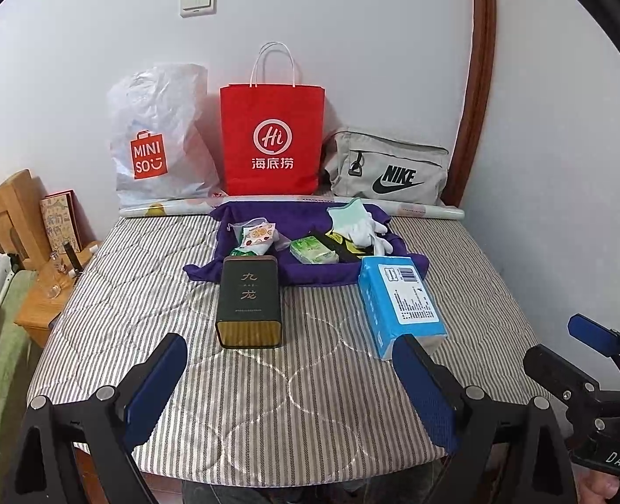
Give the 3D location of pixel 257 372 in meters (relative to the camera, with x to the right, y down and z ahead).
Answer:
(-0.064, 0.152, 0.312)

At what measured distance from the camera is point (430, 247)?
573mm

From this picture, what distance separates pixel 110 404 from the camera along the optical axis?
54mm

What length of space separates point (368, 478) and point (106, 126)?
943 millimetres

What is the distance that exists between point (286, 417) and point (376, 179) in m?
0.55

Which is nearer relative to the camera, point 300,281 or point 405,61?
point 300,281

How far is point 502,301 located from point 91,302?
2.613 feet

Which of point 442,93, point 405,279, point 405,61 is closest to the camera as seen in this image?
point 405,279

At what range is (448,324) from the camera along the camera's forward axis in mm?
405

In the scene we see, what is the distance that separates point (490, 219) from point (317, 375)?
71.7 centimetres

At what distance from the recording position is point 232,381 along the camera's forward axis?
0.30m

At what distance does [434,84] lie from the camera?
0.63m

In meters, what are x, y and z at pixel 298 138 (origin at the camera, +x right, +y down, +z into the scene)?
(-0.022, -0.259, 0.577)

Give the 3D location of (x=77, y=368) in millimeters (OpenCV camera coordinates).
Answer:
(-331, 166, 251)

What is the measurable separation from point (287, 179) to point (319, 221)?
14.2 centimetres

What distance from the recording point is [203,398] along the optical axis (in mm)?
273

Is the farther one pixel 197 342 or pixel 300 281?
pixel 300 281

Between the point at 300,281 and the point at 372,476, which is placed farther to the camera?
the point at 300,281

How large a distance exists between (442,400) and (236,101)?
0.60 meters

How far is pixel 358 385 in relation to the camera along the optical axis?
31.2 cm

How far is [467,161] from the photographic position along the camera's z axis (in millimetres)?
753

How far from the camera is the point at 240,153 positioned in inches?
22.82

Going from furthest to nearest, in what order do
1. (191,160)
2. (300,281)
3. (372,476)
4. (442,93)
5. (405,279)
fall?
1. (442,93)
2. (191,160)
3. (300,281)
4. (405,279)
5. (372,476)
